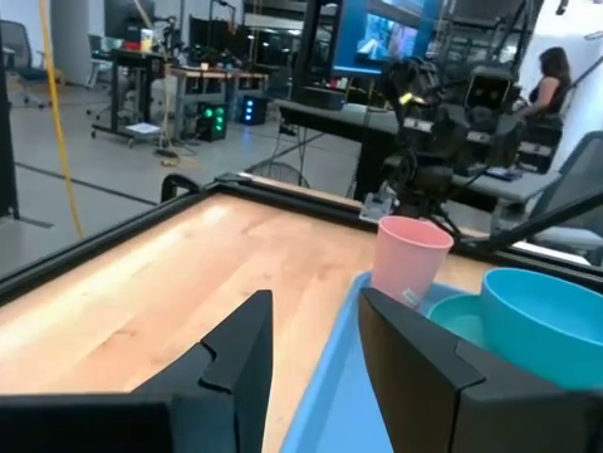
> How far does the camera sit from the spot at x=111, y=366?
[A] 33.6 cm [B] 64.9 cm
[A]
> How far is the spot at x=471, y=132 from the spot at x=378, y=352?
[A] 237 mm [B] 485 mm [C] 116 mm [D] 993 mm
[B]
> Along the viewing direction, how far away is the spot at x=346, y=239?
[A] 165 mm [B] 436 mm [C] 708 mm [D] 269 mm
[C]
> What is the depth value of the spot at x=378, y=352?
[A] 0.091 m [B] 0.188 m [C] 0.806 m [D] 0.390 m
[A]
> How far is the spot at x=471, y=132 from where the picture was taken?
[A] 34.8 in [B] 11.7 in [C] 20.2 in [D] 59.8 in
[C]
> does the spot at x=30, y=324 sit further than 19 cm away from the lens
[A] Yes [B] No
[A]
